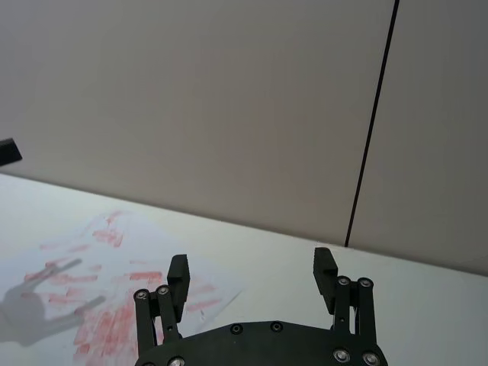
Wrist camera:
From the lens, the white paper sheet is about 36.5 cm away.
